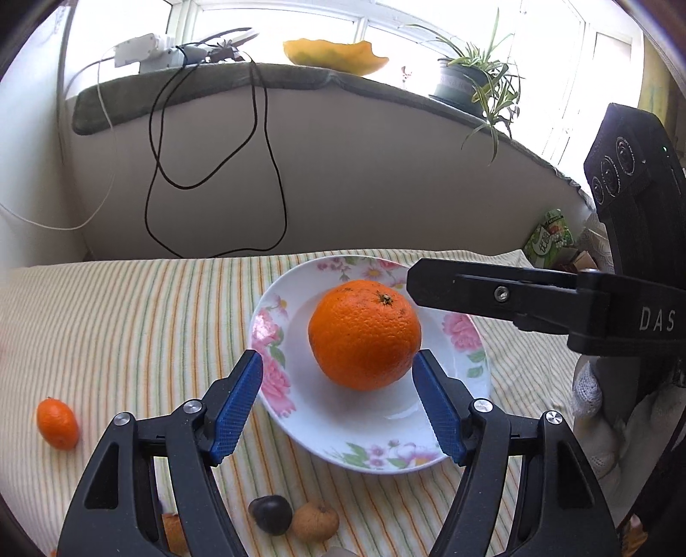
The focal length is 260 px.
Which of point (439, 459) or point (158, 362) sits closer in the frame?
point (439, 459)

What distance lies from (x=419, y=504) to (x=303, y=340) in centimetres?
14.3

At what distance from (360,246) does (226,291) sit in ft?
1.223

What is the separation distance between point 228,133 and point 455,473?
0.467 m

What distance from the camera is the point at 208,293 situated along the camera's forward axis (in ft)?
0.689

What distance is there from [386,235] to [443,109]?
0.287m

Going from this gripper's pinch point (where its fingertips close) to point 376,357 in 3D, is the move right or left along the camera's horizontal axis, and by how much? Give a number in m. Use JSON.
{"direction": "right", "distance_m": 0.022}

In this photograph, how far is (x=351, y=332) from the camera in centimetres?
14.4

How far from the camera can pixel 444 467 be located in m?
0.142

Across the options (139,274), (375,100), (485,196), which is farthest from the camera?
(485,196)

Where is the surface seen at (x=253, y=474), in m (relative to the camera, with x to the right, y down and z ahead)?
(-0.051, 0.113, 0.123)

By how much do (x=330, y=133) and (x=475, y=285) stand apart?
0.371 metres

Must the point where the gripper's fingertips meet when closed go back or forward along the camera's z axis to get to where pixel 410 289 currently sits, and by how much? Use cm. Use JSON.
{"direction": "back", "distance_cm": 2.7}

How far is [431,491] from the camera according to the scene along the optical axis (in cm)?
12.7

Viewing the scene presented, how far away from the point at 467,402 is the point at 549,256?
827 millimetres

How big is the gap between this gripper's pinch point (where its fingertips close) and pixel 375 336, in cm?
2.5

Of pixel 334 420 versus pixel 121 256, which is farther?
pixel 121 256

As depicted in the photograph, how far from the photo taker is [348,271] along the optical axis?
230 millimetres

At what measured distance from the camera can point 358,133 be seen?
0.374 meters

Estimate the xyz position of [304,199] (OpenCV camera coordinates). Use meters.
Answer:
(-0.058, -0.148, 0.439)

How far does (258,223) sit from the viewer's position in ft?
1.461

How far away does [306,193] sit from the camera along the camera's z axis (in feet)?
1.420

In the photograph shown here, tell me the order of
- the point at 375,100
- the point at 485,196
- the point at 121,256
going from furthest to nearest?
the point at 485,196, the point at 121,256, the point at 375,100

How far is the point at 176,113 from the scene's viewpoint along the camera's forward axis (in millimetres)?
264

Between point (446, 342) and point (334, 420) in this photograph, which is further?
point (446, 342)

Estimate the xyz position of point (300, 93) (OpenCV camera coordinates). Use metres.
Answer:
(-0.054, -0.276, 0.305)

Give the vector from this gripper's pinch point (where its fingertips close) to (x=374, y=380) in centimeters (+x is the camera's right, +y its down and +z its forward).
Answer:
(2.1, 2.1, 1.6)
